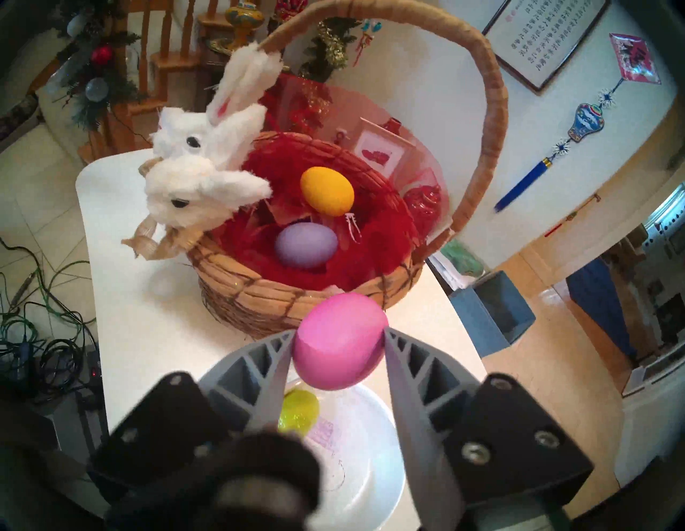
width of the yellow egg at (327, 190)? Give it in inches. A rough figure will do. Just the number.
2

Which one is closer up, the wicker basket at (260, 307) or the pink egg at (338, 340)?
pink egg

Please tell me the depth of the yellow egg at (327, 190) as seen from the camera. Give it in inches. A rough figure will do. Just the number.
9

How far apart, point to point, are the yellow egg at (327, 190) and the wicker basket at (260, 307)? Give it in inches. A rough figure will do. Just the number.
5

